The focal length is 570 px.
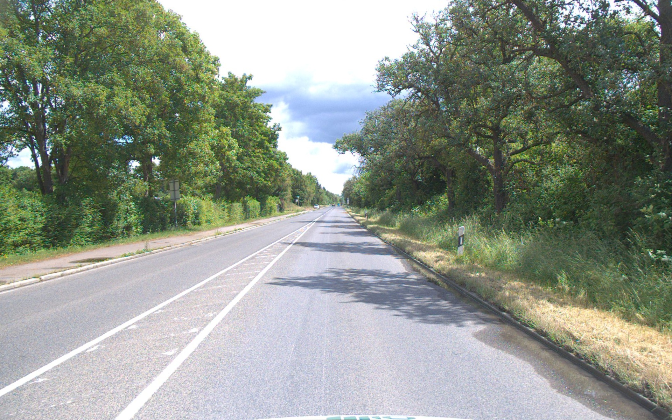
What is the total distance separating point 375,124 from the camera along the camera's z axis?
178 feet

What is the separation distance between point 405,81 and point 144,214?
52.8 ft

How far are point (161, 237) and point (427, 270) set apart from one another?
60.4 ft

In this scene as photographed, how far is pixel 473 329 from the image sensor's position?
24.1ft

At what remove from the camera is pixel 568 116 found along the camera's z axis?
538 inches

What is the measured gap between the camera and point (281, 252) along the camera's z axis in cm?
1902

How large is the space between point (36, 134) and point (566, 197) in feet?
65.1

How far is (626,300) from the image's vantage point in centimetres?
856

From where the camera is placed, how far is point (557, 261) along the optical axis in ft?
39.9

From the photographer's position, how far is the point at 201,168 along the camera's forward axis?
3240cm

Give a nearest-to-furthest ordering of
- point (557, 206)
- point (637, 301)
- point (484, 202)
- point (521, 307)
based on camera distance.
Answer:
1. point (521, 307)
2. point (637, 301)
3. point (557, 206)
4. point (484, 202)

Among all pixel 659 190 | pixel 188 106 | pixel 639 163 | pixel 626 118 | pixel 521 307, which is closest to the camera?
pixel 521 307

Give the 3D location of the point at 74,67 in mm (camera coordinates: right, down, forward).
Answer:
(-10033, -4981, 21184)

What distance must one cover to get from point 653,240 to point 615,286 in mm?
1302

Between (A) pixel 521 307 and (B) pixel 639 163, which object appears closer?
(A) pixel 521 307

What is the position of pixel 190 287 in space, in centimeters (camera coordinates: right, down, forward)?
(-292, 149, 1092)

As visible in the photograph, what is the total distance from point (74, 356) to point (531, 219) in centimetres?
1619

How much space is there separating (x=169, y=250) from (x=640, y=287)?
17.4m

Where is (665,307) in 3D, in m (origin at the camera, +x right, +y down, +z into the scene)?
(4.59, 1.36, 8.01)

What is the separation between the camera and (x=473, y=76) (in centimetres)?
1990

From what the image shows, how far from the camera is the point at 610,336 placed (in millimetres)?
5895

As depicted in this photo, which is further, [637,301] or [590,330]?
[637,301]
